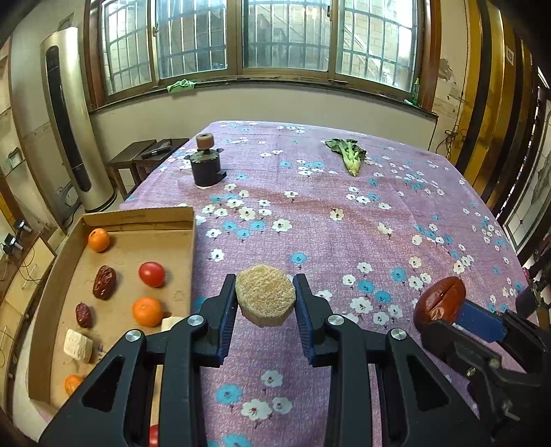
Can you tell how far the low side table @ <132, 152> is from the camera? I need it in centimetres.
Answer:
125.8 centimetres.
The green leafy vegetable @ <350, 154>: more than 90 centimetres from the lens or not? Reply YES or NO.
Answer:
NO.
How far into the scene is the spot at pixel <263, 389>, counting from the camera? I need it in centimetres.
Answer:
15.3 centimetres.
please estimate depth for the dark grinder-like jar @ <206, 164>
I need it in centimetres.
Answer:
36.4 centimetres.
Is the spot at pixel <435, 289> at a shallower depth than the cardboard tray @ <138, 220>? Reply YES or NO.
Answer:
YES.
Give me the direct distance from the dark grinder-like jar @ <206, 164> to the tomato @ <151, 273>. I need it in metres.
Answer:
0.225 metres.
